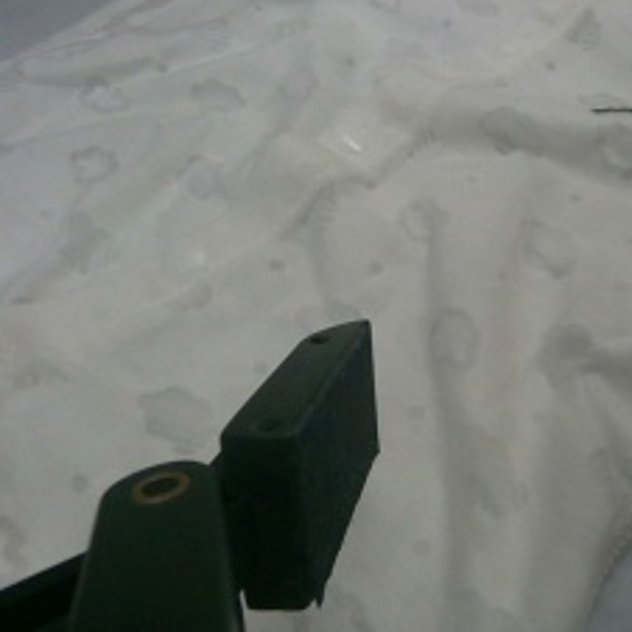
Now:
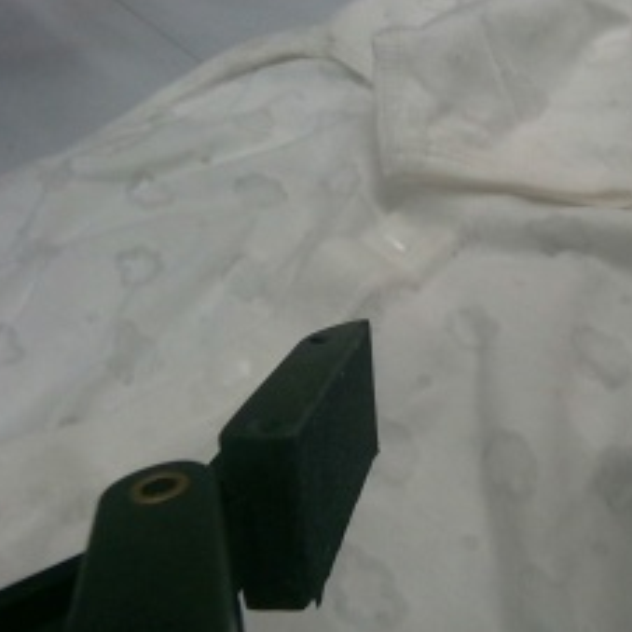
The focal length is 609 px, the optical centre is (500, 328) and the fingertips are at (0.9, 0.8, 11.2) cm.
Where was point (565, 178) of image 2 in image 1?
[521, 85]
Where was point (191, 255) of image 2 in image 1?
[147, 156]
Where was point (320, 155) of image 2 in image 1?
[277, 63]
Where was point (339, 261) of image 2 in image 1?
[294, 153]
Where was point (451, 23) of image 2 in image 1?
out of view
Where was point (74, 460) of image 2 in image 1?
[27, 334]
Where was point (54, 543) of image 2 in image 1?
[8, 406]
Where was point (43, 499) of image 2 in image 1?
out of view
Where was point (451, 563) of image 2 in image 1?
[399, 432]
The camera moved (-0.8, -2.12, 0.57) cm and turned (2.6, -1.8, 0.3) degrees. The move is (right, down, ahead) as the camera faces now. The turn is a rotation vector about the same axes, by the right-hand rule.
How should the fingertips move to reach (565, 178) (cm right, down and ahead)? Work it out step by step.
Match in image 1: (521, 85)
Lens distortion: small
Corrected for the turn = (521, 85) rotated by (-2.6, 1.8, -0.3) degrees = (538, 116)
Parallax in y = 116 − 178 = -62 px
Pixels from centre = 116 − 328 = -212 px
Depth = (focal length × move down − pixels from centre × move ahead) / parallax = (609 × (-2.12) − (-212) × 0.57) / (-62) = (-1291.08 − (-120.84)) / (-62) = -1170.24 / (-62) = 18.9 cm
Right of the camera = (x − centre x) × depth / focal length = (565 − 500) × 18.9 / 609 = 2.0 cm
Down from the camera = (y − centre y) × depth / focal length = (178 − 328) × 18.9 / 609 = -4.7 cm
Offset = (right, down, depth) − fingertips = (2.0, -4.7, 18.9) − (0.9, 0.8, 11.2) = (1.1, -5.5, 7.7) cm
Between the fingers? no
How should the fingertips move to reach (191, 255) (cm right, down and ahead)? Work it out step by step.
Match in image 1: (147, 156)
Lens distortion: small
Corrected for the turn = (147, 156) rotated by (-2.6, 1.8, -0.3) degrees = (175, 190)
Parallax in y = 190 − 255 = -65 px
Pixels from centre = 190 − 328 = -138 px
Depth = (focal length × move down − pixels from centre × move ahead) / parallax = (609 × (-2.12) − (-138) × 0.57) / (-65) = (-1291.08 − (-78.66)) / (-65) = -1212.42 / (-65) = 18.7 cm
Right of the camera = (x − centre x) × depth / focal length = (191 − 500) × 18.7 / 609 = -9.5 cm
Down from the camera = (y − centre y) × depth / focal length = (255 − 328) × 18.7 / 609 = -2.2 cm
Offset = (right, down, depth) − fingertips = (-9.5, -2.2, 18.7) − (0.9, 0.8, 11.2) = (-10.4, -3.0, 7.5) cm
Between the fingers? no
